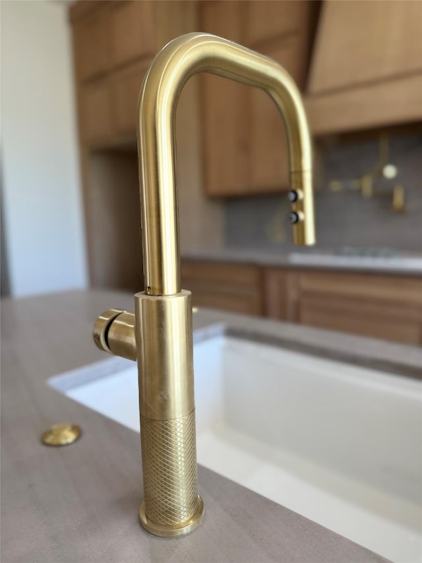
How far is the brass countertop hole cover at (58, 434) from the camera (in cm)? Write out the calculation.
Edge pixels: (40, 438), (81, 432)
True span ≈ 4.3 cm
Span in the image = √((81 - 40)² + (438 - 432)²) = 41 px
Focal length ≈ 440 px
Distance = focal length · true span / span in the image = 440 · 4.3 / 41 = 46.1 cm
